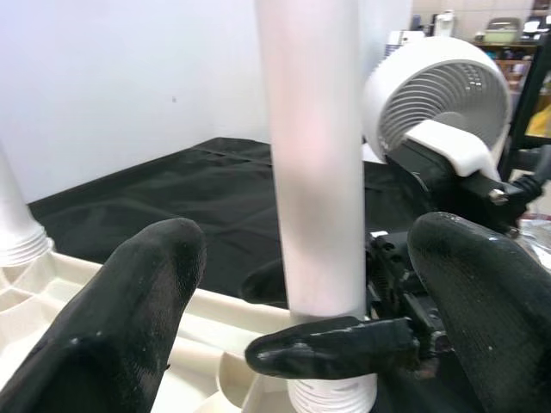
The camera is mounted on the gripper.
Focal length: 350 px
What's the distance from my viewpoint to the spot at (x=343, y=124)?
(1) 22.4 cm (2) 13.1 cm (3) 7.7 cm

(2)

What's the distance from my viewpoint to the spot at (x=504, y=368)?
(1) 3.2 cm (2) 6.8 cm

(2)

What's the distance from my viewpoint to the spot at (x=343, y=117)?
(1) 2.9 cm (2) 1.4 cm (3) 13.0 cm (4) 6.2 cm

(3)

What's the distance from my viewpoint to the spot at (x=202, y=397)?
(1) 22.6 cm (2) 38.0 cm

(1)

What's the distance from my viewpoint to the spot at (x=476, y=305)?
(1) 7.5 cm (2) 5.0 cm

(1)

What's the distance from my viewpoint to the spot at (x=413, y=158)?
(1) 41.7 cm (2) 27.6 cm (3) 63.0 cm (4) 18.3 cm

(4)

